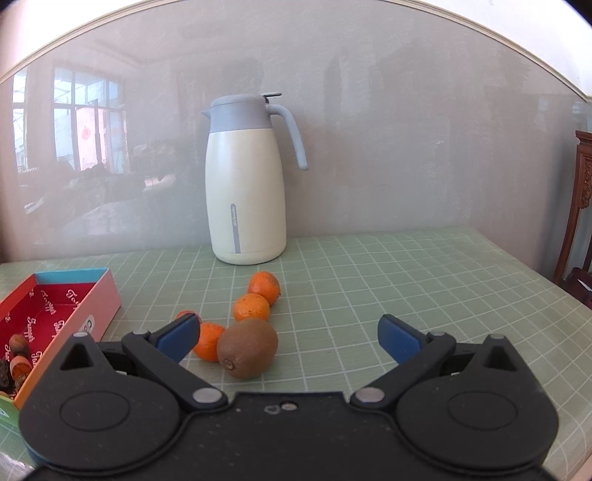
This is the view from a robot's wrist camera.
Need the closer of the spot at pixel column 160, row 435 and the spot at pixel column 232, row 202 to the camera. Tell me briefly. The spot at pixel column 160, row 435 is in front.
Need the closer of the spot at pixel column 176, row 95 and the spot at pixel column 506, row 185 to the camera. Tell me briefly. The spot at pixel column 176, row 95 is in front.
Not the pixel distance, the real one: how far is the spot at pixel column 378, row 34 from the spot at pixel column 351, row 254? Tell me briefly. Best guess: 461 mm.
How far do you reckon the spot at pixel column 176, row 95 is from the spot at pixel column 160, row 435? Tell me briefly. 550 mm
How far away from the viewer does the spot at pixel column 378, row 34 sit? Tell me briefly. The spot at pixel column 378, row 34 sits about 412 mm away.
How far back from the lens is the spot at pixel column 217, row 72? Tell me briefly. Close to 426 mm.
What is the depth value of the spot at pixel column 351, row 254? Tell me briefly. That's 454 mm.
how far away is the spot at pixel column 217, row 72 from the spot at pixel column 506, row 185
Tell me briefly. roughly 752 mm
